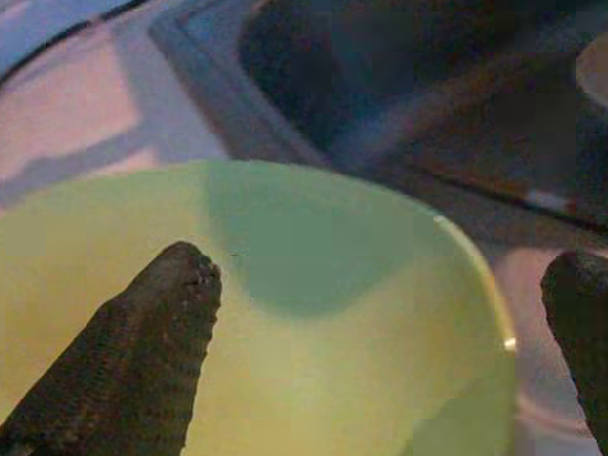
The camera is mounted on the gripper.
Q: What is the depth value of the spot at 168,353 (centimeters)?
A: 7.9 cm
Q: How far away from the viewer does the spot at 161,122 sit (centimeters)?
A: 30.1 cm
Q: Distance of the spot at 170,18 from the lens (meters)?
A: 0.398 m
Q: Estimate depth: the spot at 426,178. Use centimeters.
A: 45.4 cm
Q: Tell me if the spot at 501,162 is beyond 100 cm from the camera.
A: No
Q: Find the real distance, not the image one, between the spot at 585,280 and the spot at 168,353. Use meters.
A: 0.069 m
